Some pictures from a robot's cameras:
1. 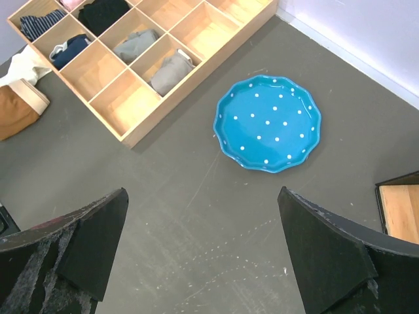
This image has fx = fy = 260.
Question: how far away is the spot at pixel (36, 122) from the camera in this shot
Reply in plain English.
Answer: 56.3 cm, roughly.

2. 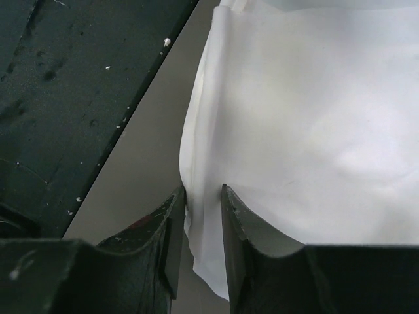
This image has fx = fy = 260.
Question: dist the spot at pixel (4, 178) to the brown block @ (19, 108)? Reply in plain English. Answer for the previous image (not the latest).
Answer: roughly 15.3 cm

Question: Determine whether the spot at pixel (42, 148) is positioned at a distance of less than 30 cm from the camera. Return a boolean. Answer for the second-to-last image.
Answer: false

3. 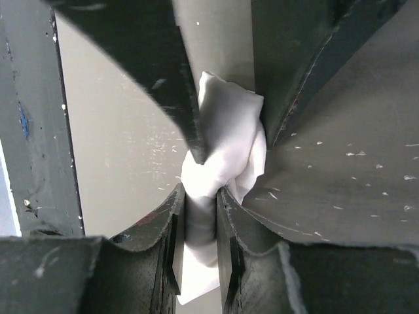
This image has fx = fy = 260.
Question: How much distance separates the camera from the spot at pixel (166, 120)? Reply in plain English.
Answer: 16.5 cm from the camera.

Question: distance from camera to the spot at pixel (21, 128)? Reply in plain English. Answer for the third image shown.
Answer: Maybe 24.8 cm.

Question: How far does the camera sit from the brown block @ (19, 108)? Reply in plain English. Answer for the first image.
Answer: About 54.0 cm from the camera.

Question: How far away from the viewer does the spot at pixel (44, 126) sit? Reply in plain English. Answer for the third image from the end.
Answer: 55.9 cm or so.

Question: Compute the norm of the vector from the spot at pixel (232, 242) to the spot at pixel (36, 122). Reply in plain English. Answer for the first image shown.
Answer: They're about 49.3 cm apart.

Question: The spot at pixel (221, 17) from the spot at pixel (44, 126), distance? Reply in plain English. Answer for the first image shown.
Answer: The distance is about 44.9 cm.

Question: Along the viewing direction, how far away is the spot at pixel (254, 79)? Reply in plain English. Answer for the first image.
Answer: Around 50.8 cm.

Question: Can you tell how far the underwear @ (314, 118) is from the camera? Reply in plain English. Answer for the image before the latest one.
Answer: Depth: 14.5 cm.

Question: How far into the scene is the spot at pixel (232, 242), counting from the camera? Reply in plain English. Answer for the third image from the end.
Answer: Maybe 45.0 cm.

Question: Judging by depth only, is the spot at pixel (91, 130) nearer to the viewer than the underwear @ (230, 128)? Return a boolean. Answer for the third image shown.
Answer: false

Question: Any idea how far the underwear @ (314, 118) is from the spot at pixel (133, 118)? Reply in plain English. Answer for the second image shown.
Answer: ~10.1 cm

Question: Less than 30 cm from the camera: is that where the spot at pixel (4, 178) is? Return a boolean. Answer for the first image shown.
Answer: false

